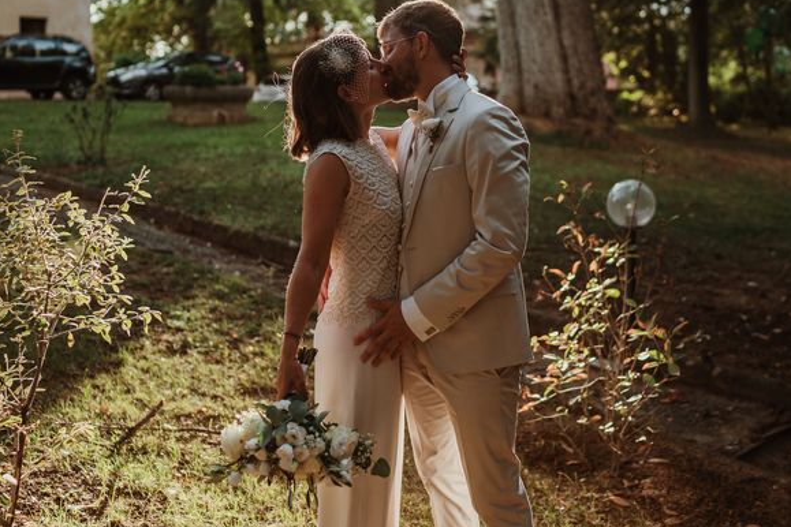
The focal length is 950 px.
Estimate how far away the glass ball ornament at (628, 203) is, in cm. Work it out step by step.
Opposite edges: (605, 203), (656, 203)
Actual size ≈ 28.1 cm
Size in pixels = 656 − 605 = 51 px
Distance from the camera = focal length × actual size / size in pixels = 950 × 28.1 / 51 = 523.4 cm
